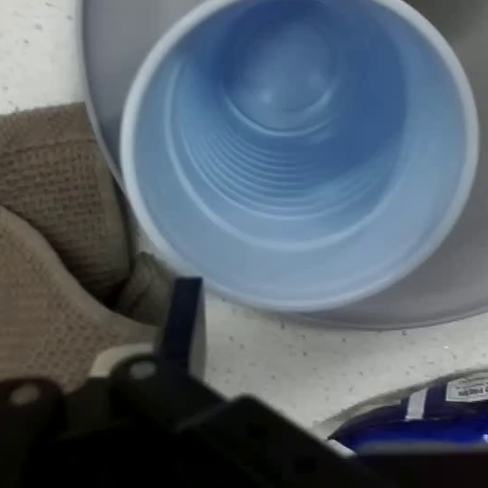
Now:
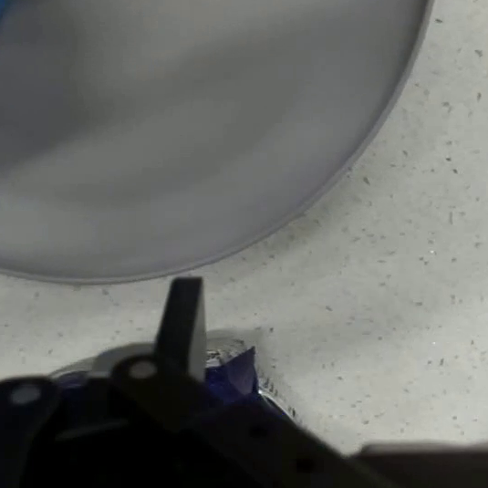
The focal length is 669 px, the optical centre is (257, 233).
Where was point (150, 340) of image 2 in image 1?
[440, 372]
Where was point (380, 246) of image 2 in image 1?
out of view
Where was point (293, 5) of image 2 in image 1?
out of view
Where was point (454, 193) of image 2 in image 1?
out of view
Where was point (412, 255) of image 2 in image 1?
out of view
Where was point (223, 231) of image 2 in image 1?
out of view
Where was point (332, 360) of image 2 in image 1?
out of view
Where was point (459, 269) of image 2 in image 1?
out of view
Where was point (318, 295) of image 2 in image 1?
out of view
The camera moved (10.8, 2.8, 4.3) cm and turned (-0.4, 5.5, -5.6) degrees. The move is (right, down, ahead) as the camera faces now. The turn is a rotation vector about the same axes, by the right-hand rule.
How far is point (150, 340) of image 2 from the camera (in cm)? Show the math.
In image 1: (440, 372)
Lens distortion: small
Corrected for the turn = (440, 372) rotated by (0.4, -5.5, 5.6) degrees = (359, 378)
Shift in x = 359 − 150 = 209 px
Pixels from centre = 359 − 257 = 102 px
Depth = (focal length × move right − pixels from centre × move ahead) ÷ shift = (669 × 10.8 − 102 × 4.3) ÷ 209 = (7225.2 − 438.6) ÷ 209 = 6786.6 ÷ 209 = 32.5 cm
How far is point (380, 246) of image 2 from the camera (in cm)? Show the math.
In image 1: out of view, so can't triangulate
Depth by eye ≈ 30.8 cm
